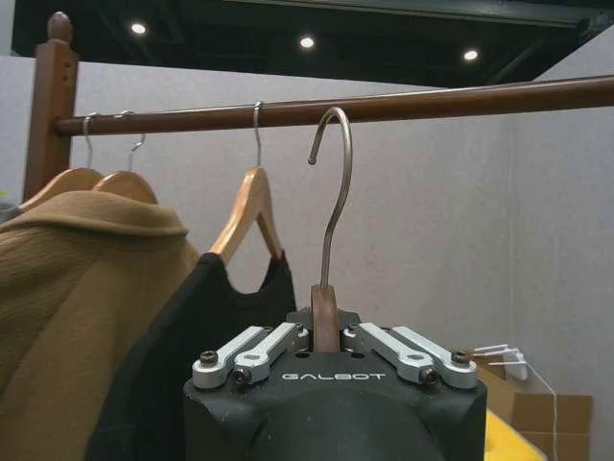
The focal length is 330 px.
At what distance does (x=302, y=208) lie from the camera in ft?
4.102

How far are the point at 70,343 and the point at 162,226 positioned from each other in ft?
0.493

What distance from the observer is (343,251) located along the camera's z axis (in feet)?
4.055

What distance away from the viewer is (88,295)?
332mm

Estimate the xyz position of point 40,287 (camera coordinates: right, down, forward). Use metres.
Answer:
(-0.245, 0.065, 0.303)

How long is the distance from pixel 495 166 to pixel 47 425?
1.084 meters

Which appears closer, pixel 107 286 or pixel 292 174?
pixel 107 286

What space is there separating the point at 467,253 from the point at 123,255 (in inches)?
35.20

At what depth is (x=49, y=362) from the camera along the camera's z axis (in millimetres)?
300

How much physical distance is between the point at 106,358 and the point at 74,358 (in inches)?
1.10

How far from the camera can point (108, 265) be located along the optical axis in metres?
0.354

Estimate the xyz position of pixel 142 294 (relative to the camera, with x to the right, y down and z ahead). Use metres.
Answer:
(-0.189, 0.089, 0.382)

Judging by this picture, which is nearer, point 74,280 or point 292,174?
point 74,280

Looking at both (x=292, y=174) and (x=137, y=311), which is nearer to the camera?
(x=137, y=311)

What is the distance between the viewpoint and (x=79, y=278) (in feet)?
1.080

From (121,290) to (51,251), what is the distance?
7.9cm

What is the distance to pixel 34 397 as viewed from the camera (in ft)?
0.951

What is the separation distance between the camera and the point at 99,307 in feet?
1.101

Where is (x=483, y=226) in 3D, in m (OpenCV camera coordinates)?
(0.509, 0.026, 0.962)

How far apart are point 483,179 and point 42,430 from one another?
3.445 ft

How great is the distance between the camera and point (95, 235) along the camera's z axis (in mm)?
343
